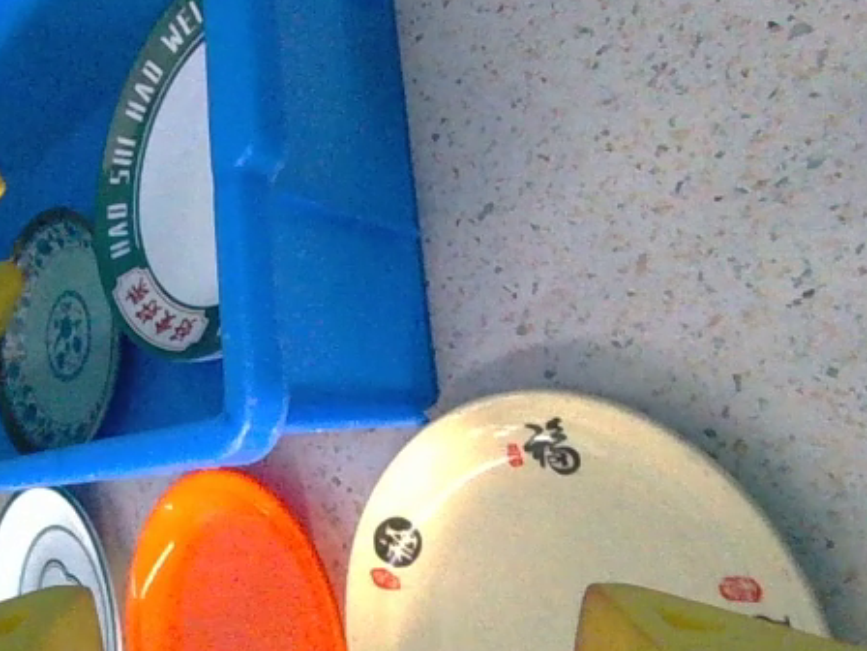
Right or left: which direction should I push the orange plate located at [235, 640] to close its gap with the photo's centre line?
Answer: right
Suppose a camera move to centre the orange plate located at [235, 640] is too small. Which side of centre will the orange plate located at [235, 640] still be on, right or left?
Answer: left
